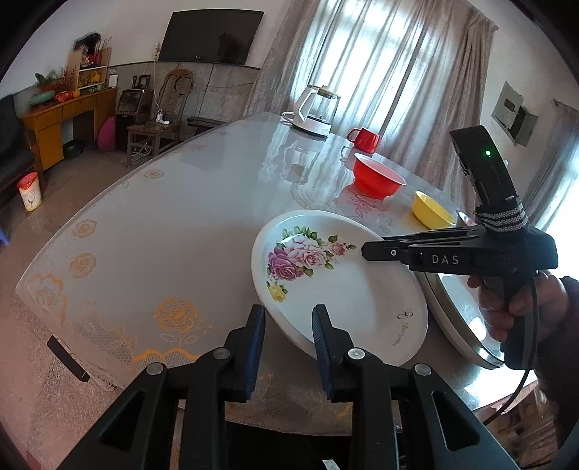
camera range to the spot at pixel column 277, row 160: 37 cm
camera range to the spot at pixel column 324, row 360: 8 cm
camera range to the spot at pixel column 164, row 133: 167 cm
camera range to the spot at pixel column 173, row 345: 11 cm
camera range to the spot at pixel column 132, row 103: 151 cm
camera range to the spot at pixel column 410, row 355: 12 cm
